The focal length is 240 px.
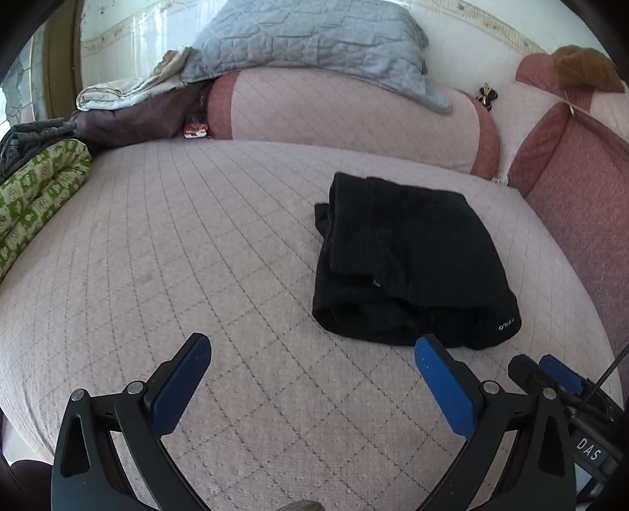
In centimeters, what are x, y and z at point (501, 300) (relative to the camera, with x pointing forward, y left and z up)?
(15.4, -15.6, -3.0)

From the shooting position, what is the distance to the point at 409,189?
0.255 m

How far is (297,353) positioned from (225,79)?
26.55 inches

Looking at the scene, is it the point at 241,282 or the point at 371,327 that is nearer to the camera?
the point at 371,327

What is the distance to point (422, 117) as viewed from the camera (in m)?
0.461

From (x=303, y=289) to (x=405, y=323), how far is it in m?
0.099

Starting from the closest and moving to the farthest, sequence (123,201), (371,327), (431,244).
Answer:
(371,327) < (431,244) < (123,201)

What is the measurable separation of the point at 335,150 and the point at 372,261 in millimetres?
390

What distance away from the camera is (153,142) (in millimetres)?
480

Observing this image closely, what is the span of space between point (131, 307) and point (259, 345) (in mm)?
139

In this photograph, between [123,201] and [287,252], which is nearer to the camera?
[287,252]

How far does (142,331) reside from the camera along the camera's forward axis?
0.174 m

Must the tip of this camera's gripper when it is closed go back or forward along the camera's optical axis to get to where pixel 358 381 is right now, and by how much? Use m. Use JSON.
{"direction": "forward", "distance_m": 0.039}

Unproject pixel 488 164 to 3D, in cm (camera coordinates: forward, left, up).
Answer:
(50.0, -48.9, 27.6)

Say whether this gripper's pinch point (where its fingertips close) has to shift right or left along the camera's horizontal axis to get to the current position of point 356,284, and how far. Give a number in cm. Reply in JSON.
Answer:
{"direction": "right", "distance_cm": 3.5}

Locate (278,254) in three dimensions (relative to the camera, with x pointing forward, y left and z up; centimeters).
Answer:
(25.7, 3.7, 0.9)

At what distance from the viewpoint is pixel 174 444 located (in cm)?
11.5

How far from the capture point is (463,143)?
47.8cm

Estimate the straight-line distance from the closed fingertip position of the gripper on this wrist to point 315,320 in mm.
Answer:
77

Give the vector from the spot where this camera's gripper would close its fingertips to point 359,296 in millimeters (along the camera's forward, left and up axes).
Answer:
(57, -37, 9)

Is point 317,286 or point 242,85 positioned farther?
point 242,85

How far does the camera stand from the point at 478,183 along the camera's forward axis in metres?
0.473

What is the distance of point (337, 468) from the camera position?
11.9 centimetres

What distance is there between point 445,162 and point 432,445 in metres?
0.611

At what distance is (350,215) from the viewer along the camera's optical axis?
0.731ft

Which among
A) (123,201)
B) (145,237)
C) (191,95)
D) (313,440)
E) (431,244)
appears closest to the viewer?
(313,440)

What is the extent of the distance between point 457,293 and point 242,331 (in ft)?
0.579
